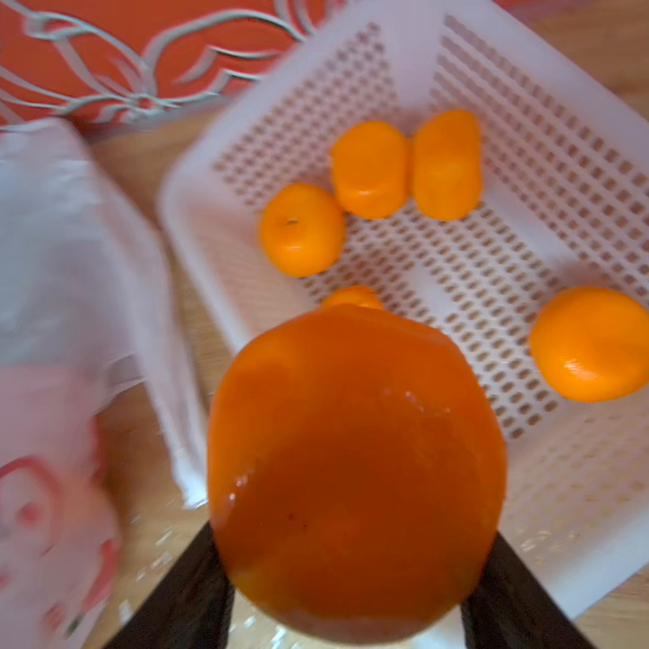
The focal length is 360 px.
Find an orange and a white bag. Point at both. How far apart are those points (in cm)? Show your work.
Orange: at (357, 456), depth ≈ 6.6 cm
White bag: at (8, 309), depth ≈ 39.0 cm
Offset across the image ≈ 36.9 cm
Depth offset = 39.0 - 6.6 = 32.4 cm
Straight-line distance = √(offset across the image² + depth offset²) = √(36.9² + 32.4²) = 49.1 cm
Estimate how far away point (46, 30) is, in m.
0.36
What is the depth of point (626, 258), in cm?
24.9
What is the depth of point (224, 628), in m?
0.08
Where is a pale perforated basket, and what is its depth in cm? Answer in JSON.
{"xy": [603, 208], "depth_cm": 24.1}
